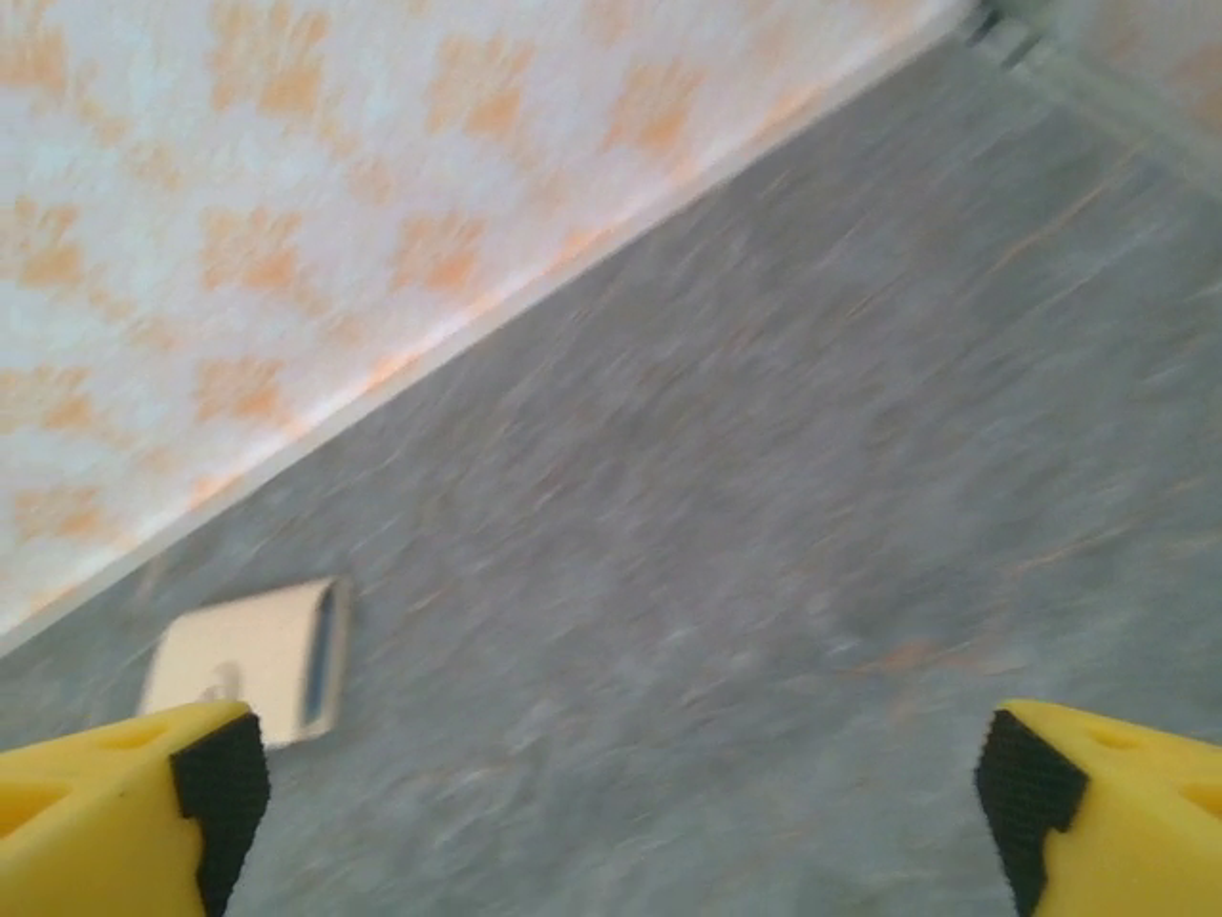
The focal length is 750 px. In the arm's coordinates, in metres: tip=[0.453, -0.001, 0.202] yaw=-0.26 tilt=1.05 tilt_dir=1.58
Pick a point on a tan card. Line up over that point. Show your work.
Tan card: at (270, 650)
Going straight down, the gripper lands at: (866, 829)
Offset right in the picture ≈ -0.260 m
Offset up in the picture ≈ 0.083 m
Picture right, in the arm's axes = (cos(yaw), sin(yaw)) = (cos(-0.26), sin(-0.26)) = (0.966, -0.257)
Picture up, in the arm's axes = (-sin(yaw), cos(yaw)) = (0.257, 0.966)
Move = offset right × picture right + offset up × picture up = -0.260 × (0.966, -0.257) + 0.083 × (0.257, 0.966) = (-0.230, 0.147) m
Goal = tip + move = (0.453, -0.001) + (-0.230, 0.147) = (0.223, 0.146) m
Distance to move = √((-0.230)² + 0.147²) = 0.273 m
Lined up to begin with (within 0.02 m)? 0.273 ≥ 0.02, so no
